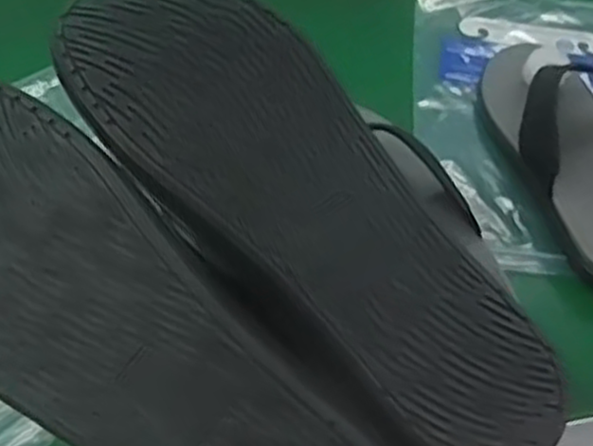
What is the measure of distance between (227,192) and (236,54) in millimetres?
71

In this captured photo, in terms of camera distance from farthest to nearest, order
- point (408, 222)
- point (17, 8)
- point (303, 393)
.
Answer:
point (17, 8)
point (408, 222)
point (303, 393)

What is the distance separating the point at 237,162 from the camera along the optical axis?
33.4cm

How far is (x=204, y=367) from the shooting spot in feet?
1.003

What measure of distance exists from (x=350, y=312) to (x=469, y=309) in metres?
0.053

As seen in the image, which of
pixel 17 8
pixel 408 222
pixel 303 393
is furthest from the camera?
pixel 17 8

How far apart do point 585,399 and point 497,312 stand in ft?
1.051

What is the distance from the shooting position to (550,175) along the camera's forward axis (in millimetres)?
618

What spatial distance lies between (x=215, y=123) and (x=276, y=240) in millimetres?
60

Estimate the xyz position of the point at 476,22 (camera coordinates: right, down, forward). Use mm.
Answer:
(192, -212, 823)

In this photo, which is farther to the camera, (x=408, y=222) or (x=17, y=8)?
(x=17, y=8)

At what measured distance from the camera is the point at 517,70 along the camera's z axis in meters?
0.727

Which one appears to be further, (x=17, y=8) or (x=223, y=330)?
(x=17, y=8)

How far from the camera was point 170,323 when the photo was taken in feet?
1.017

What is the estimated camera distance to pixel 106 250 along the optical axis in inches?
12.44

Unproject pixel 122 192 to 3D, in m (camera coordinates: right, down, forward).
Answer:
(-0.073, -0.012, 0.319)

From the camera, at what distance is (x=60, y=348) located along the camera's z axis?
312mm

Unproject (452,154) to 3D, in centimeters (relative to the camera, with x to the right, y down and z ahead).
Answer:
(14.3, -6.2, 70.0)

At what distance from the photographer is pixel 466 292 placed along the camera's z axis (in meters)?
0.330

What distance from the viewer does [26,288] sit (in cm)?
31.6

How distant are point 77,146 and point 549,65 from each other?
20.29 inches

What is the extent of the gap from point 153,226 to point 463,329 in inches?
5.45

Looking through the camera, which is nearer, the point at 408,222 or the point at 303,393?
the point at 303,393
